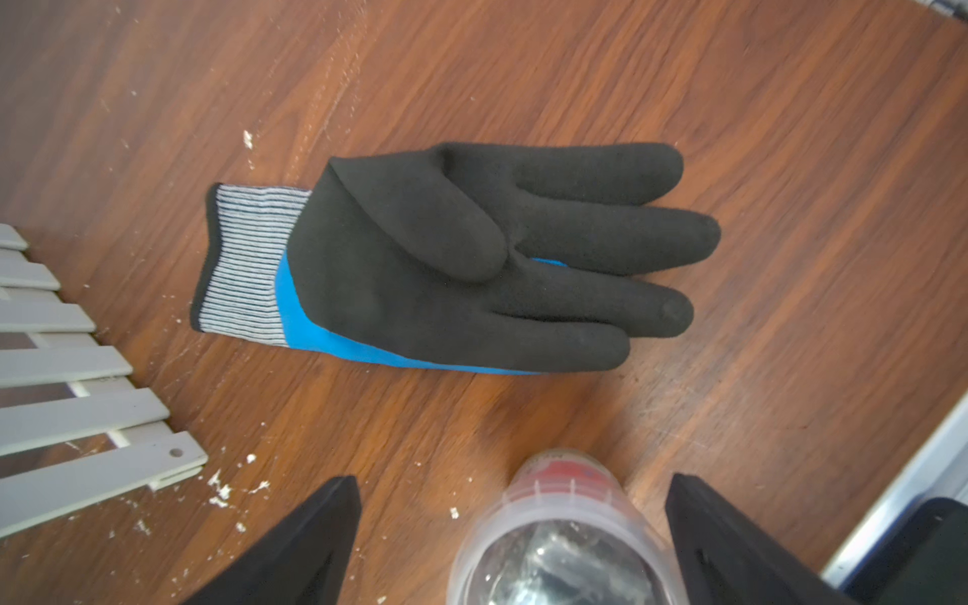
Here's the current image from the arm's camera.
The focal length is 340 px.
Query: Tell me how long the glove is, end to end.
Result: 25.7 centimetres
